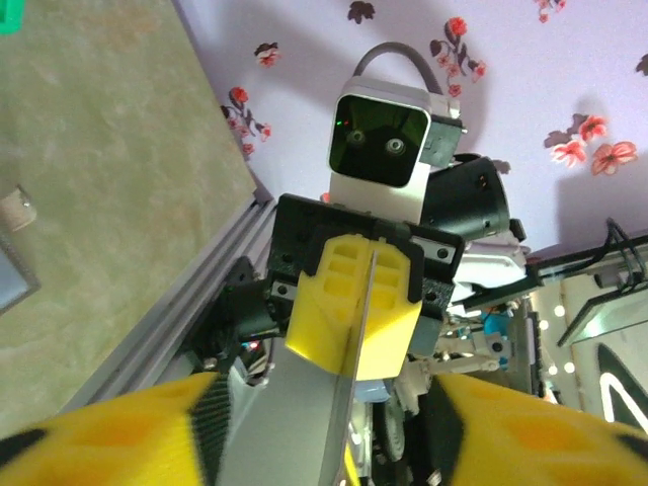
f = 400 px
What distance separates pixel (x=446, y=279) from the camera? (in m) 0.216 m.
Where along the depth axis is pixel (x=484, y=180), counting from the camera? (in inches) Depth: 10.9 in.
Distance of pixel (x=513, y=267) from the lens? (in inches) Somewhere near 17.9 in.
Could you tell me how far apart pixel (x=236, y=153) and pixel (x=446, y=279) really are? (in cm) About 52.5 cm, straight-line.
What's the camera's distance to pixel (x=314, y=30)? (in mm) About 645 mm.
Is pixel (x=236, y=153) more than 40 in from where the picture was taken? no
